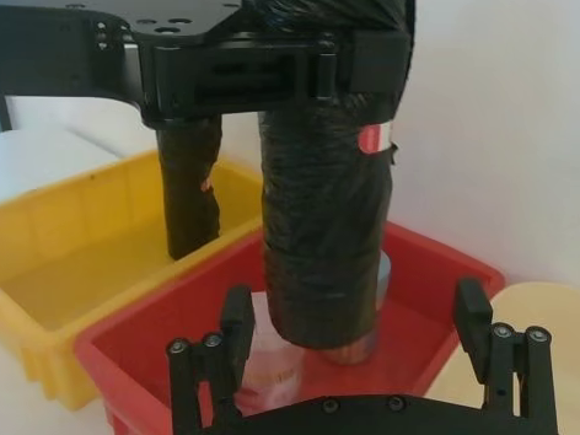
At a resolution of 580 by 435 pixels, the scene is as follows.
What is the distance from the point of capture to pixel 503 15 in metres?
0.300

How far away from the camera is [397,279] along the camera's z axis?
1.353 ft

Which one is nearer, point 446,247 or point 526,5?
point 526,5

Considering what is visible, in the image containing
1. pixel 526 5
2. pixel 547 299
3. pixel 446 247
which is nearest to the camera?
pixel 526 5

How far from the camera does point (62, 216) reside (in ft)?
1.437

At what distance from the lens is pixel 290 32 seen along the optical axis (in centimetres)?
13.7

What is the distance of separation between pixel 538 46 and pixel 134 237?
1.245ft

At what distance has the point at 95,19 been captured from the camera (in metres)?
0.125

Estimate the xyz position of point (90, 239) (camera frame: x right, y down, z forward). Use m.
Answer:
(-0.182, 0.019, 0.462)

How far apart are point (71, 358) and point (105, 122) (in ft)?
1.308

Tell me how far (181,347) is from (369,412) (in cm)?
6.3

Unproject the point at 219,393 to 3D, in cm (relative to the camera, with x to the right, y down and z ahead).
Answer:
(-1.9, 4.8, 13.7)

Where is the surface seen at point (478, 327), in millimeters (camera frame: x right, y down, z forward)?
(61, 35, 152)

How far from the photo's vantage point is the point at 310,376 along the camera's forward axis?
1.143 feet

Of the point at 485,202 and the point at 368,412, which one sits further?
the point at 485,202

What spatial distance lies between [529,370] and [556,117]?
0.760ft

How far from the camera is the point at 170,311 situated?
12.91 inches

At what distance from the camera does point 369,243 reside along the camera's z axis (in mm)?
176

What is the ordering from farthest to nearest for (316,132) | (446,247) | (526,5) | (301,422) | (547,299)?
(446,247), (547,299), (526,5), (316,132), (301,422)

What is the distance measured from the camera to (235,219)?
1.616 ft

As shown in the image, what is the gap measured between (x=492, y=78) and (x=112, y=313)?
0.293 meters
